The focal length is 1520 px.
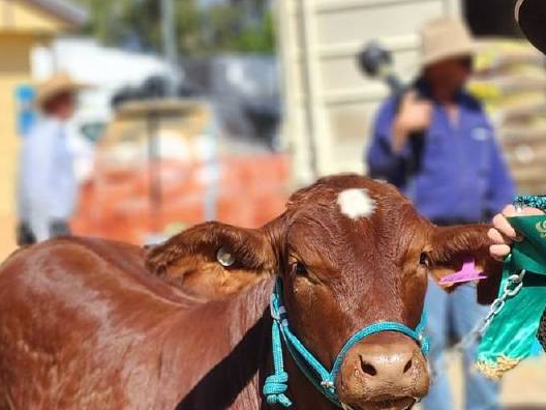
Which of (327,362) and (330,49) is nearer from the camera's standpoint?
(327,362)

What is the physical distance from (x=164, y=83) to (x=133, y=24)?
26007mm

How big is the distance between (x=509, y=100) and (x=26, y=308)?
25.0 ft

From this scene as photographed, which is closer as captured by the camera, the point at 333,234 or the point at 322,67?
the point at 333,234

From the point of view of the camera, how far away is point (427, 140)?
27.2 ft

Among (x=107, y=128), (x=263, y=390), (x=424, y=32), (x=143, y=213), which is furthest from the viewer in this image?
(x=107, y=128)

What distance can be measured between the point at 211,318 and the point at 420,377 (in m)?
1.15

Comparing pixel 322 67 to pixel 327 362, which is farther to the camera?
pixel 322 67

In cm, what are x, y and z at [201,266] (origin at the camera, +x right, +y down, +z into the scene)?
(-18, 15, 374)

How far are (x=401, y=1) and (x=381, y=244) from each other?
8.21m

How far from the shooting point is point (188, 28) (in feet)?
181

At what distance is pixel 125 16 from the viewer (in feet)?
175

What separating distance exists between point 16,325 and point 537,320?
1919 mm

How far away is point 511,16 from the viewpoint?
14110 mm

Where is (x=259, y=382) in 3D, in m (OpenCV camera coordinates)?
(-0.04, 0.46, 3.90)

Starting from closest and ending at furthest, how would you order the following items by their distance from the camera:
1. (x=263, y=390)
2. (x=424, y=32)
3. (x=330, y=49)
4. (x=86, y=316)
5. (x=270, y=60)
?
(x=263, y=390) → (x=86, y=316) → (x=424, y=32) → (x=330, y=49) → (x=270, y=60)

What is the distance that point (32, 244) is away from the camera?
5326 mm

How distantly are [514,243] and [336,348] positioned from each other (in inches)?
21.5

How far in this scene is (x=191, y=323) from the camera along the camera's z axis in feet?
14.1

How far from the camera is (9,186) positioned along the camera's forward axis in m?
21.6

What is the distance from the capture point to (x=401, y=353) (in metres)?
3.17

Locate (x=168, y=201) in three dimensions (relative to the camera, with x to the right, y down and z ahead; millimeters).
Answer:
(-1185, -40, 17250)

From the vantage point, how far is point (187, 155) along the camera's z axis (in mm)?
20761
